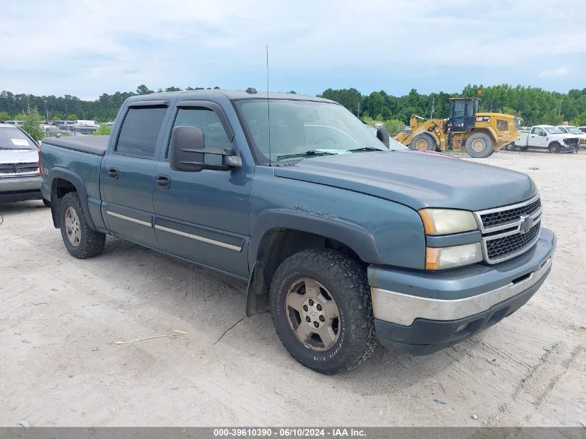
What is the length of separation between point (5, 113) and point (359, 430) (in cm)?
8128

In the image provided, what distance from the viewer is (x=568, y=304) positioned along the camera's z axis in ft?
14.4

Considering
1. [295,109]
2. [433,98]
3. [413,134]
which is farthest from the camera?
[433,98]

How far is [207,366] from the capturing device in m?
3.29

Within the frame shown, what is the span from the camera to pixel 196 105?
400cm

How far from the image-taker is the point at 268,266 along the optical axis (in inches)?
136

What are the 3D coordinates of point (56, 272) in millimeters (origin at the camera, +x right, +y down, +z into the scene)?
(-2671, 603, 5258)

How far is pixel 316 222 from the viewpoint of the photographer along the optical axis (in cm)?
292

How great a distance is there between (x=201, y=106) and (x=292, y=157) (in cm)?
99

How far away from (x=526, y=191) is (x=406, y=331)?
135cm

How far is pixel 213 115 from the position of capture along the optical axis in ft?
12.5

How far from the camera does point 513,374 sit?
322 cm

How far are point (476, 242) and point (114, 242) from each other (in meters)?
5.15

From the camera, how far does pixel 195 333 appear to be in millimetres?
3801

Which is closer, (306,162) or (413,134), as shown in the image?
(306,162)

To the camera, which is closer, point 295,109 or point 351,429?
point 351,429

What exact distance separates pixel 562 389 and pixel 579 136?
104 feet

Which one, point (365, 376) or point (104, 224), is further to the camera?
point (104, 224)

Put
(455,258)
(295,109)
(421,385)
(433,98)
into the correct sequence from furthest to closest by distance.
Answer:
(433,98) > (295,109) > (421,385) > (455,258)

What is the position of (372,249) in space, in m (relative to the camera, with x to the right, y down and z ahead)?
(0.46, 0.17, 2.68)

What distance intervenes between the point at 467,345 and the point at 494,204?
52.9 inches

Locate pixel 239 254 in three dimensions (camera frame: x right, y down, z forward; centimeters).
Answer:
(-40, 27, 352)

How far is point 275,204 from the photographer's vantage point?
3.16 meters
